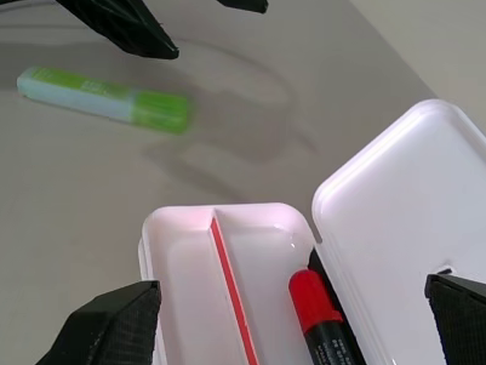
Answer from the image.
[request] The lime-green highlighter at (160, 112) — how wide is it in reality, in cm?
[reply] 2.2
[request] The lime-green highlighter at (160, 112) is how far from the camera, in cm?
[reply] 31.9
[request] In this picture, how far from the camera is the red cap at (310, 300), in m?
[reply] 0.232
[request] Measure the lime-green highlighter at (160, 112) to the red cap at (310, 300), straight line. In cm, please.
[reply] 17.2
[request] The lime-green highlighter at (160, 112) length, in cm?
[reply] 11.3
